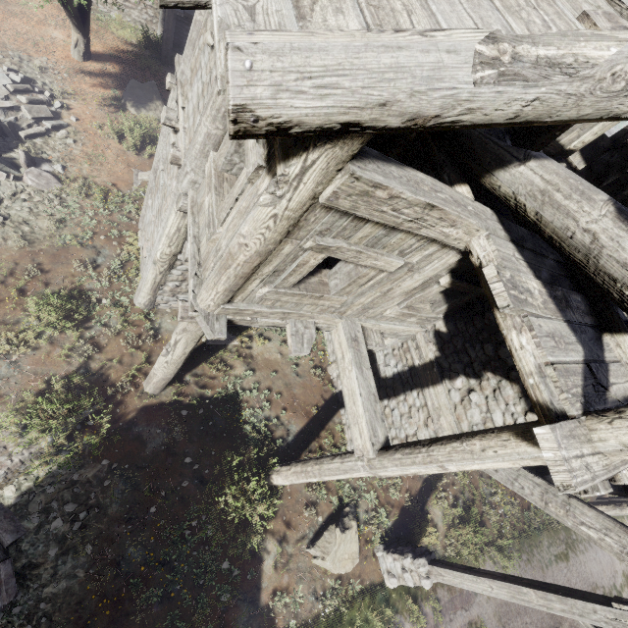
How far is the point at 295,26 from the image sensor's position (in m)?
2.39

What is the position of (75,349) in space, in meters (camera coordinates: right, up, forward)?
(-5.50, -0.82, 7.22)

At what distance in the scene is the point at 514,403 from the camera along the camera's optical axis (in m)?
5.31

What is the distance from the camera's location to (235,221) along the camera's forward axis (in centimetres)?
365

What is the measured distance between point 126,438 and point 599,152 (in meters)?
15.8

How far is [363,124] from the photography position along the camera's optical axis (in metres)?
2.05

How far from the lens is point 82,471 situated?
248 inches

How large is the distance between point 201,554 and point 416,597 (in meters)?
5.24

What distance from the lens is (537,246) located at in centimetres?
437

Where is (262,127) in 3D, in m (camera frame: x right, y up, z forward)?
(-0.32, 1.17, 1.96)

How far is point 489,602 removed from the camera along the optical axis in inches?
325

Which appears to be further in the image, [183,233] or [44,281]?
[44,281]

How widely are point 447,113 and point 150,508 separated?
8.02 metres

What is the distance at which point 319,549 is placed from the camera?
690cm

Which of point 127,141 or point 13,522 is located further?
point 127,141

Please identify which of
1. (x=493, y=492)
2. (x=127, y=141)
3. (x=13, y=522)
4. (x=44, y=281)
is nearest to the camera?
(x=13, y=522)

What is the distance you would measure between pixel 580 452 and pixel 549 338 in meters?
1.15

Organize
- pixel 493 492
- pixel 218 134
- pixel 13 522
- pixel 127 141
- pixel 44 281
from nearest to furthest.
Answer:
pixel 218 134
pixel 13 522
pixel 44 281
pixel 493 492
pixel 127 141

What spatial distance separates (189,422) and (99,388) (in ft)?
7.00

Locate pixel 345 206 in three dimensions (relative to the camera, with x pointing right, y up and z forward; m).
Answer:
(0.29, 0.97, 2.83)

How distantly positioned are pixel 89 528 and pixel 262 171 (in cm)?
724

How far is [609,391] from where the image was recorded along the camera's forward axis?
3.50m

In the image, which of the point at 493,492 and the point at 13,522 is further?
the point at 493,492
